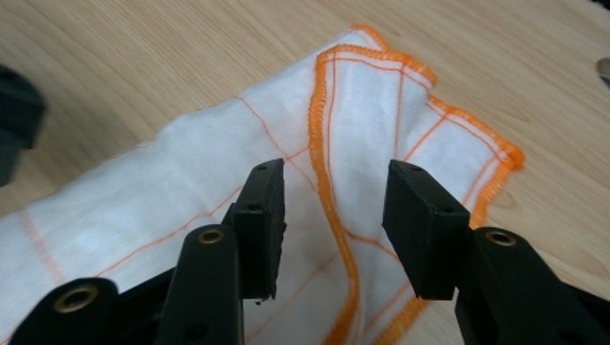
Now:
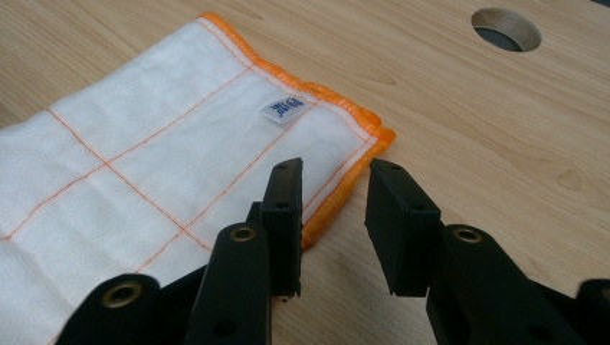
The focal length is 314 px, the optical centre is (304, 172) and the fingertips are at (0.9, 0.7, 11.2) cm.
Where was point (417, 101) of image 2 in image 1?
[551, 141]
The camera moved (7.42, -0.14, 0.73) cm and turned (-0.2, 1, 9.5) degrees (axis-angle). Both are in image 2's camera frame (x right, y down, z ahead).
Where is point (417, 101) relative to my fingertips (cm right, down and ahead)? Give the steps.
Same point in image 1: (551, 141)
Lens distortion: small
Without the rotation = (551, 141) rotated by (0.2, -1, -9.5) degrees = (534, 101)
Shift in x = 534 - 417 = 117 px
Pixels from centre = 534 - 304 = 230 px
Depth = (focal length * move right - pixels from centre * move ahead) / shift = (314 * 7.42 - 230 * 0.73) / 117 = (2329.88 - 167.9) / 117 = 2161.98 / 117 = 18.5 cm
Right of the camera = (x - centre x) * depth / focal length = (417 - 304) * 18.5 / 314 = 6.7 cm
Down from the camera = (y - centre y) * depth / focal length = (101 - 172) * 18.5 / 314 = -4.2 cm
Offset = (right, down, depth) - fingertips = (6.7, -4.2, 18.5) - (0.9, 0.7, 11.2) = (5.8, -4.9, 7.3) cm
Would the fingertips close on that exact spot? no
